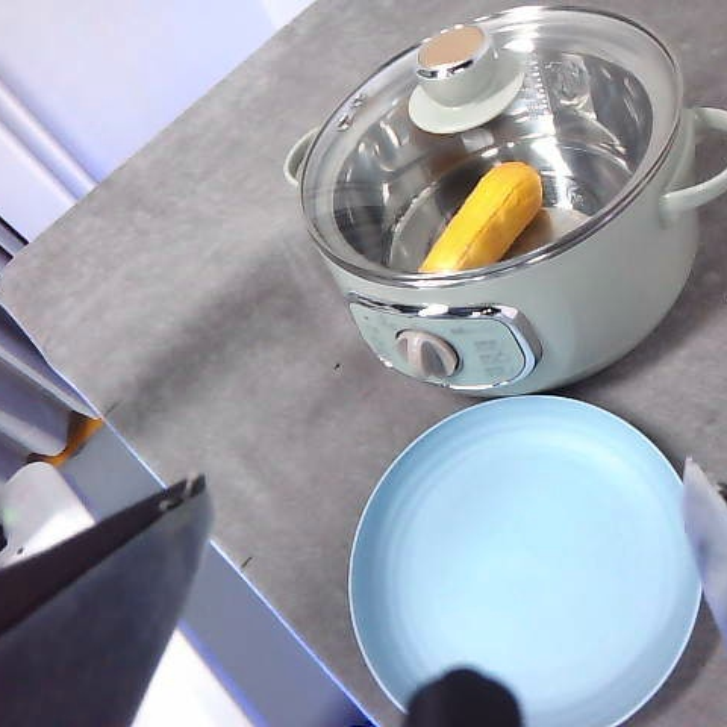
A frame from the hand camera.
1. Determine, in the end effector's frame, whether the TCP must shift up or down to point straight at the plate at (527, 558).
Go down.
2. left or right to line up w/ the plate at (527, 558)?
My answer: right.
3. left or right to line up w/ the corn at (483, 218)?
My answer: right.
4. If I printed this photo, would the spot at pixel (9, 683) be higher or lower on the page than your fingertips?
In the photo, the spot at pixel (9, 683) appears lower than the fingertips.
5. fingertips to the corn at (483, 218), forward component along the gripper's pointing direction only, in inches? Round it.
The corn at (483, 218): 13 inches.
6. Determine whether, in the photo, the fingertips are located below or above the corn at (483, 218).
In the photo, the fingertips are below the corn at (483, 218).
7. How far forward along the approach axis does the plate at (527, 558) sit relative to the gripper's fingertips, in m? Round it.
Estimated 0.21 meters.
